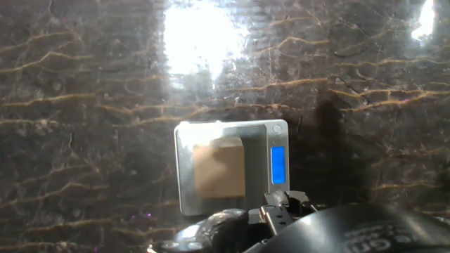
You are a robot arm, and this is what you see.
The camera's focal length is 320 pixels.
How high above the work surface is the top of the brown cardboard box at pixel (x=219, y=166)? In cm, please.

approximately 7.1 centimetres

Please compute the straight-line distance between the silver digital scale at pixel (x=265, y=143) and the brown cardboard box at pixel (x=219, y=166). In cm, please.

approximately 8.2 centimetres

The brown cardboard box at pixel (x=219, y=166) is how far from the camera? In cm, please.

approximately 29.6 centimetres

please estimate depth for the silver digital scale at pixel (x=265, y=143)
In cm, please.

approximately 35.8 centimetres

